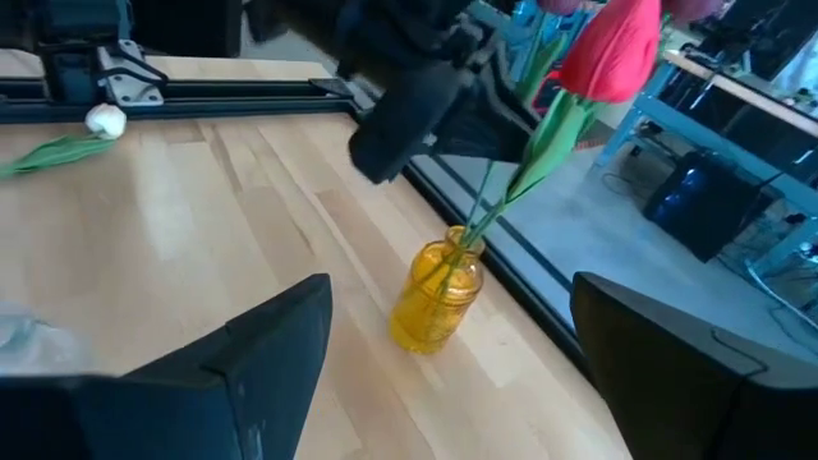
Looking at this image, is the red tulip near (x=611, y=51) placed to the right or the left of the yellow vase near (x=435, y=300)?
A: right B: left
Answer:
A
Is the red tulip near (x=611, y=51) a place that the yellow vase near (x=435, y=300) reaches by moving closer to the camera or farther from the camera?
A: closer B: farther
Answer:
A
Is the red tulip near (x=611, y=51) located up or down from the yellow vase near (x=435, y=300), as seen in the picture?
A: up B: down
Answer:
A
